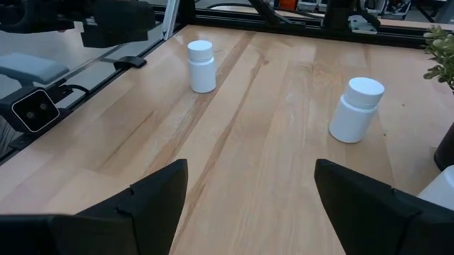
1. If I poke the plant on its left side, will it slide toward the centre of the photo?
no
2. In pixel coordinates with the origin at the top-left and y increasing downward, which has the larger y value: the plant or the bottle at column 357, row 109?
the bottle
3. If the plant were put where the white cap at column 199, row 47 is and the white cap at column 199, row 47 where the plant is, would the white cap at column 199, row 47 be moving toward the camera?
yes
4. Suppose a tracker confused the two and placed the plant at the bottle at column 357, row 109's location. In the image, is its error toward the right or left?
left
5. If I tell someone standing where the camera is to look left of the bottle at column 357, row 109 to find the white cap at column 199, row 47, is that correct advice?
yes
